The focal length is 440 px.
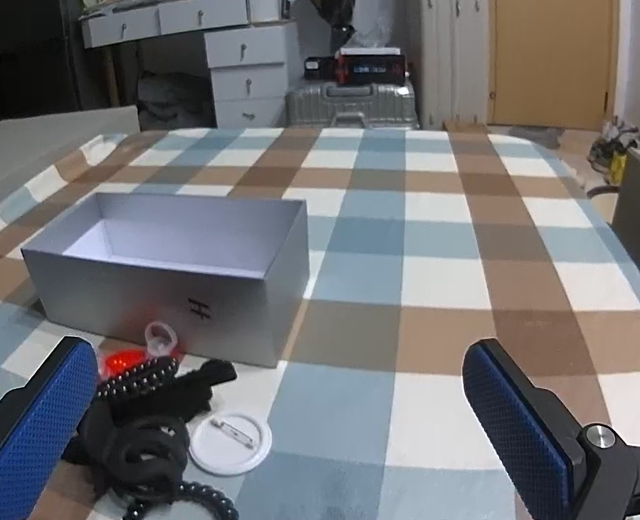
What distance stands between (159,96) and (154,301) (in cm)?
196.4

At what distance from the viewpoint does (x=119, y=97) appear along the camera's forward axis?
6.401ft

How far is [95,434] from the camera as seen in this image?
16.3 cm

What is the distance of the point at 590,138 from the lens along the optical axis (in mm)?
1953

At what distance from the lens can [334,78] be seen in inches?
61.19

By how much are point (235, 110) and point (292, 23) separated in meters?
0.479

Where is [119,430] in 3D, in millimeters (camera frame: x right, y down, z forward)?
(-89, 81, 177)

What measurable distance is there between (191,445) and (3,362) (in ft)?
0.534

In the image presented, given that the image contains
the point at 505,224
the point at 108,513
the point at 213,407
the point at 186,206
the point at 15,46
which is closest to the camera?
the point at 108,513

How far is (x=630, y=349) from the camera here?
0.775 ft

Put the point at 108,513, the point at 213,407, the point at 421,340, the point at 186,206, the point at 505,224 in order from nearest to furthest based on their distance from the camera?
the point at 108,513
the point at 213,407
the point at 421,340
the point at 186,206
the point at 505,224

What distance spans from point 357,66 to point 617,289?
4.394 ft

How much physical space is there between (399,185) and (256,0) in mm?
1466

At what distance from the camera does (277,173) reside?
20.36 inches

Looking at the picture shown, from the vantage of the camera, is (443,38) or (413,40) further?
(413,40)

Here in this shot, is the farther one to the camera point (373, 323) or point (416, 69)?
point (416, 69)

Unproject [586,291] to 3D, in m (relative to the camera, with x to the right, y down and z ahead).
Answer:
(0.205, 0.029, 0.292)

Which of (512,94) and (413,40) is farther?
(512,94)

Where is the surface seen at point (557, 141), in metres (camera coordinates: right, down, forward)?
(1.200, -0.556, 1.913)

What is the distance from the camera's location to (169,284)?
9.23 inches

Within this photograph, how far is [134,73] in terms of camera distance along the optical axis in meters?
2.079

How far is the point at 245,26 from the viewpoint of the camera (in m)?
1.580

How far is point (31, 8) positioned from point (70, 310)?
2.120 m
